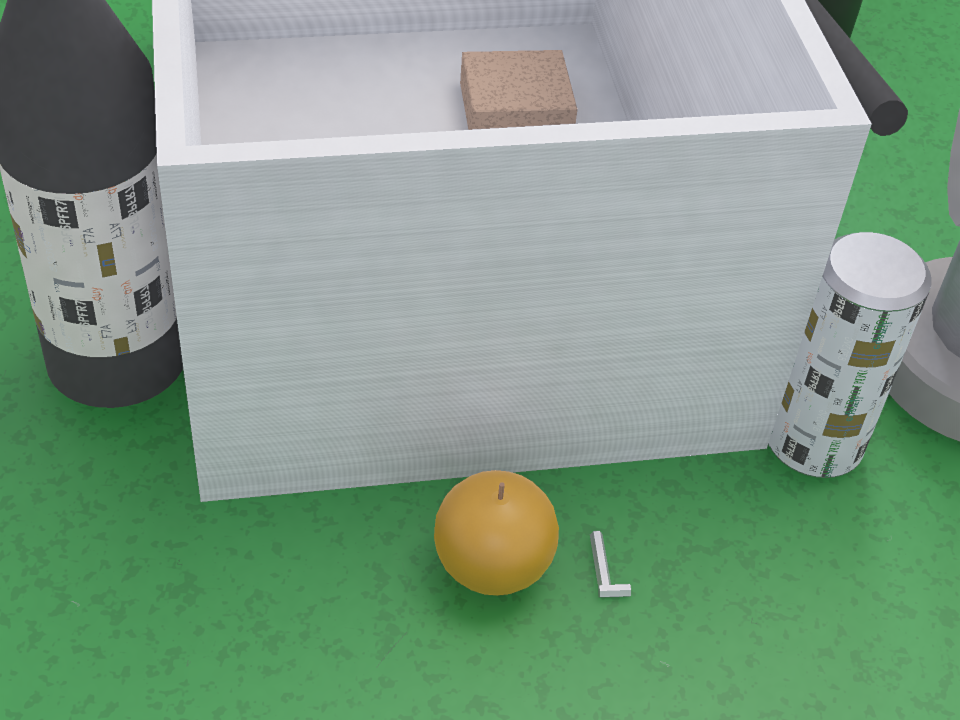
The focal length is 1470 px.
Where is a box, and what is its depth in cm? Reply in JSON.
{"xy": [516, 89], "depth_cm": 94.4}
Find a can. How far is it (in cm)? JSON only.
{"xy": [849, 353], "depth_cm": 70.7}
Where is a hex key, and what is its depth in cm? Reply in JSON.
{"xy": [604, 570], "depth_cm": 72.5}
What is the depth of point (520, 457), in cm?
76.2
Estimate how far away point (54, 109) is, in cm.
64.2
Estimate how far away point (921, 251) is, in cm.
90.7
